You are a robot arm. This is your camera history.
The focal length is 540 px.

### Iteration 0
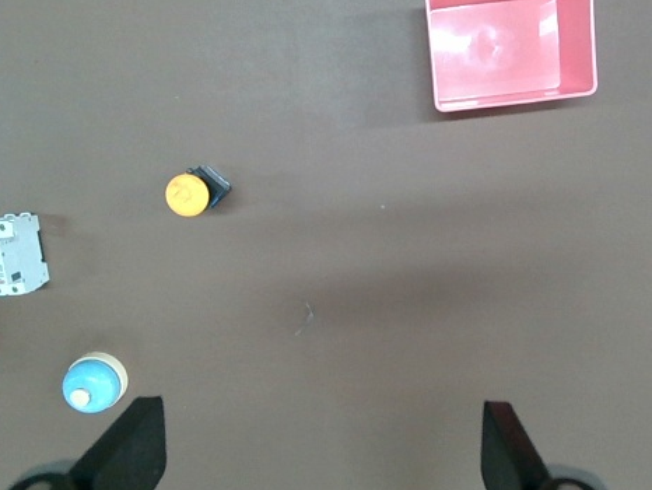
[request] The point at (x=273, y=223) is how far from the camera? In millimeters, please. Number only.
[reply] 578
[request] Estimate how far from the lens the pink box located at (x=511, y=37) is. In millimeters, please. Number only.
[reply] 512

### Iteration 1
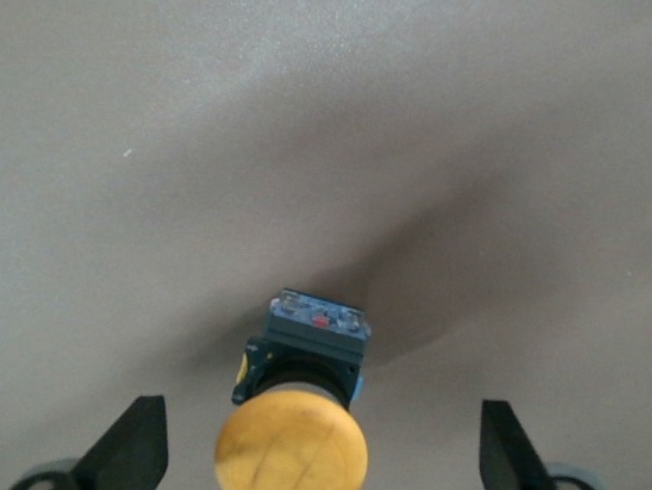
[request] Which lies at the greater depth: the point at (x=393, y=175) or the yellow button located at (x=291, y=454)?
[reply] point at (x=393, y=175)
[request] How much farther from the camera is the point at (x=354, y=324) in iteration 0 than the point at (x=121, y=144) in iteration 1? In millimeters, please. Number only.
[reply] 402
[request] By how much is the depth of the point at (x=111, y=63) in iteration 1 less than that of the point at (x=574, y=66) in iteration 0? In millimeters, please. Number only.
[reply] 298
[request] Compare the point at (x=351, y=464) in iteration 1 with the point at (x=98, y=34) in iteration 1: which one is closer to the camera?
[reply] point at (x=351, y=464) in iteration 1
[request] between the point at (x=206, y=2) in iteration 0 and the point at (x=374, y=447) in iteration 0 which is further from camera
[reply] point at (x=374, y=447) in iteration 0
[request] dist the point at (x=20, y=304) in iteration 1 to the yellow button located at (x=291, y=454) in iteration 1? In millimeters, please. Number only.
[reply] 135
